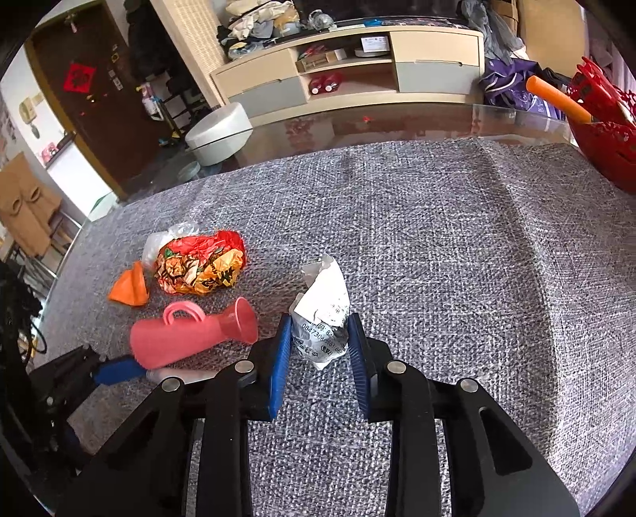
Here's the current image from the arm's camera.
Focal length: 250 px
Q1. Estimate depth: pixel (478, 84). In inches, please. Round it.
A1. Looks like 31 inches.

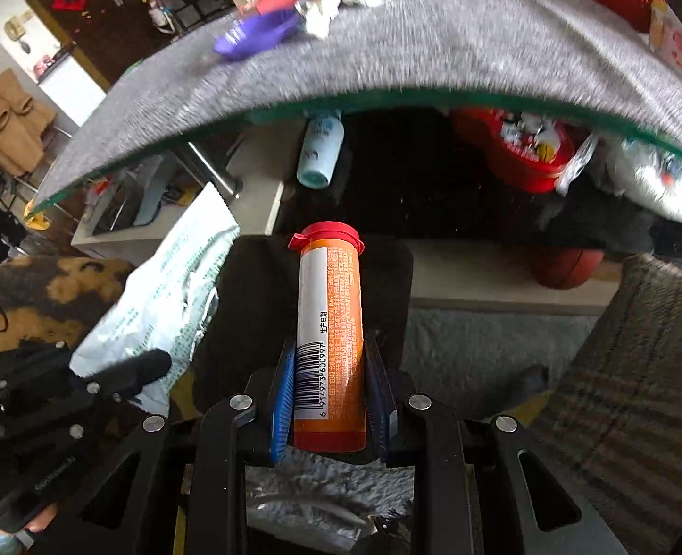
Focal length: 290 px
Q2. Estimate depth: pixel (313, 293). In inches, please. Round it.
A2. Looks like 5 inches.

